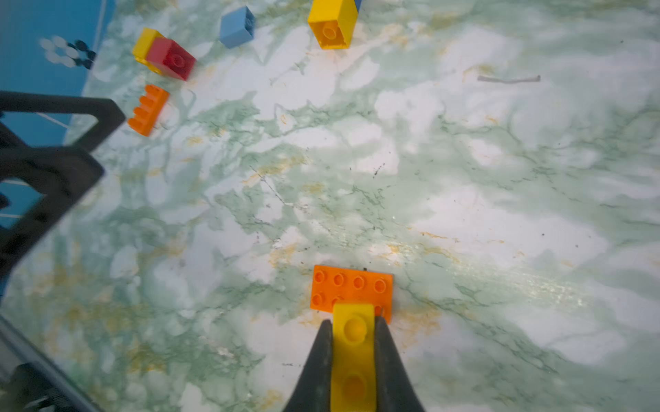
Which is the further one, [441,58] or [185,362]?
[185,362]

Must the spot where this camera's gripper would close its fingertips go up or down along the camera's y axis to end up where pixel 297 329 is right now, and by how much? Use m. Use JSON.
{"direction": "down", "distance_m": 0.049}

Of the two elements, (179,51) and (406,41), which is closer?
(406,41)

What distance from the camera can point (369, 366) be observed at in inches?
2.81

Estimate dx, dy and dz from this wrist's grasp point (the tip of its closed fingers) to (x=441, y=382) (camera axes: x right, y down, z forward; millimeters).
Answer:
(61, 63, 60)

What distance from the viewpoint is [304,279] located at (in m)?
0.200

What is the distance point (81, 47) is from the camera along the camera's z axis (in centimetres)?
41.9

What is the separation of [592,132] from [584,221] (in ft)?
0.191

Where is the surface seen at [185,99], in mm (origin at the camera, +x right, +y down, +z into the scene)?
(-210, -127, 306)

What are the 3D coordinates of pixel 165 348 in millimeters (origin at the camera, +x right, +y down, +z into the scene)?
(-181, 140, 234)

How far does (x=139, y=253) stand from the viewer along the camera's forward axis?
274 millimetres

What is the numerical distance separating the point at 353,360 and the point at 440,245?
4.77 inches

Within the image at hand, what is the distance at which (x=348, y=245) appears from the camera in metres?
0.194

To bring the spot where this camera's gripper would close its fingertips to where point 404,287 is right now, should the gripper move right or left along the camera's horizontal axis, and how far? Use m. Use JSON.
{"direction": "right", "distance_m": 0.042}

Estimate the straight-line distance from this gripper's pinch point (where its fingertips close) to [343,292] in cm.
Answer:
8.5

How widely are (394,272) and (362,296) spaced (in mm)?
30

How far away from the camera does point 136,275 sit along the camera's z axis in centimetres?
26.8

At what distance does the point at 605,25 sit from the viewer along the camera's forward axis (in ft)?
0.546

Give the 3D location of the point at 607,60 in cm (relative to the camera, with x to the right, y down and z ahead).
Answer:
(18.7, -9.4, 16.2)

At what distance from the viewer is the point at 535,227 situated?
155 millimetres

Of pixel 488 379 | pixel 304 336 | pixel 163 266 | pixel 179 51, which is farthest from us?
pixel 179 51

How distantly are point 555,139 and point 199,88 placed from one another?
0.378 metres

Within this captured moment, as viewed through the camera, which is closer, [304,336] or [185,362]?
[304,336]

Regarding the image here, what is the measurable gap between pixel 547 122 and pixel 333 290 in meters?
0.195

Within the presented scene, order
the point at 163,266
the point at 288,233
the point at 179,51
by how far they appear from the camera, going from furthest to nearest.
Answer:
the point at 179,51, the point at 163,266, the point at 288,233

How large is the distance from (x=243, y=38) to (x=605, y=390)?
424 millimetres

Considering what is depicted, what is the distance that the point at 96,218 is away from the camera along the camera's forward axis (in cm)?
31.4
